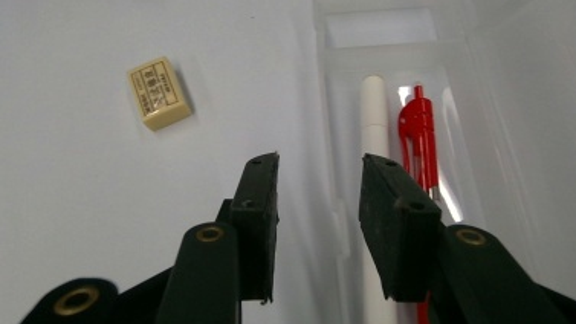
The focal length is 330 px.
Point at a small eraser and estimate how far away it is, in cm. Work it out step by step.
Position in the image: (164, 107)
Edges: (145, 63), (169, 122)
Span in pixels = sqrt((169 - 145)**2 + (122 - 63)**2) = 64 px
Real span ~ 3.4 cm
Depth = focal length * real span / span in pixels = 330 * 3.4 / 64 = 17.5 cm
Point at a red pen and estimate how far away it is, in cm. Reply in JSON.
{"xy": [416, 133], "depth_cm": 15.3}
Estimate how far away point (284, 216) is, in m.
0.15
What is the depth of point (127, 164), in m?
0.17
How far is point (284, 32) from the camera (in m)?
0.19
